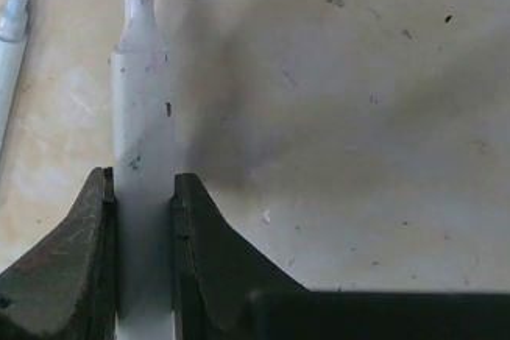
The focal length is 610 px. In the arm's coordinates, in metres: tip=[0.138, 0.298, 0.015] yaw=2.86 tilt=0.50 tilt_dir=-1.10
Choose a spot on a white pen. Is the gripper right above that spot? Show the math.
White pen: pixel (8, 33)
Where the gripper would land: (164, 165)
Gap right in the picture ≈ -0.037 m
Gap up in the picture ≈ 0.033 m
Picture right, in the arm's axes = (cos(yaw), sin(yaw)) = (cos(2.86), sin(2.86)) = (-0.961, 0.278)
Picture up, in the arm's axes = (-sin(yaw), cos(yaw)) = (-0.278, -0.961)
Move = gap right × picture right + gap up × picture up = -0.037 × (-0.961, 0.278) + 0.033 × (-0.278, -0.961) = (0.026, -0.042) m
Target = tip + move = (0.138, 0.298) + (0.026, -0.042) = (0.164, 0.256) m
Length of the move = √(0.026² + (-0.042)²) = 0.049 m
Lined up (within 0.02 m)? 0.049 ≥ 0.02, so no
